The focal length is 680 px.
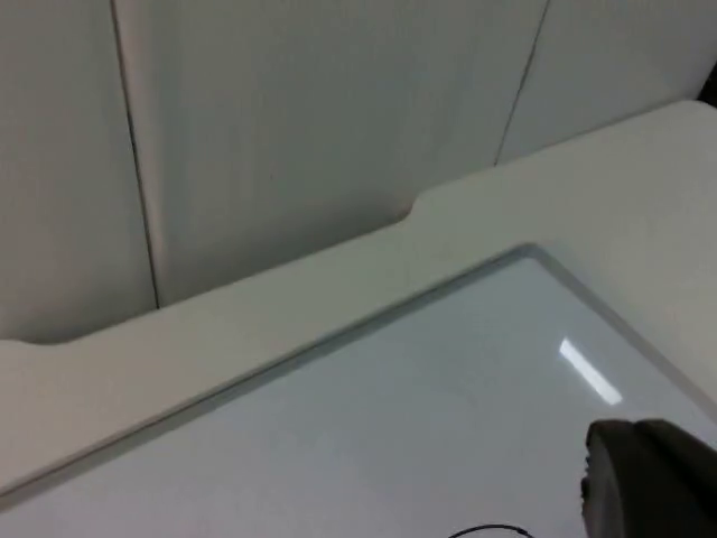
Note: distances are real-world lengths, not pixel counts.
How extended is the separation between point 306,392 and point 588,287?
0.30 metres

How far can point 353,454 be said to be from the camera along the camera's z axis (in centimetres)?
49.9

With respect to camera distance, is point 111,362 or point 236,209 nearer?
point 111,362

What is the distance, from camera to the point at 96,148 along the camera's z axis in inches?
18.56

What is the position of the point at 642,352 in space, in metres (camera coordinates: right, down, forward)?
(0.244, 0.062, 0.605)

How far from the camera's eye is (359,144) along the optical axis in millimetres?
626

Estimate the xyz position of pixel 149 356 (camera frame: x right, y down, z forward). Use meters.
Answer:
(-0.166, 0.059, 0.538)

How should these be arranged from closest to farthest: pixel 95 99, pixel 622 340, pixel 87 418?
pixel 95 99 → pixel 87 418 → pixel 622 340

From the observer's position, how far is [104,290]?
0.58 meters

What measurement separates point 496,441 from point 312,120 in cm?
29.6

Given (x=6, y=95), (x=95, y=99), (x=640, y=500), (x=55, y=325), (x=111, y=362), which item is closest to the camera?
(x=640, y=500)

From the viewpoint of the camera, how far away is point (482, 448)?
0.52m

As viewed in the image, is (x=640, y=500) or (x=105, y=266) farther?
(x=105, y=266)

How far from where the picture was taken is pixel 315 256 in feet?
2.10

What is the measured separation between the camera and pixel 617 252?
2.296 ft

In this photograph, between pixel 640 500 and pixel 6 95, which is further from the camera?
pixel 6 95

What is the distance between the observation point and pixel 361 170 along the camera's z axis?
656 millimetres

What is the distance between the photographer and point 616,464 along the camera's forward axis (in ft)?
0.33

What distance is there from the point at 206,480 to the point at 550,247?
405 millimetres

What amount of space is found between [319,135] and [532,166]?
0.994ft

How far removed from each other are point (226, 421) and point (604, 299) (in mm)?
366

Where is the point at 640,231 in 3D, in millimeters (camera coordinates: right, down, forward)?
(291, -53, 728)

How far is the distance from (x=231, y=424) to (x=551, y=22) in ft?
1.54
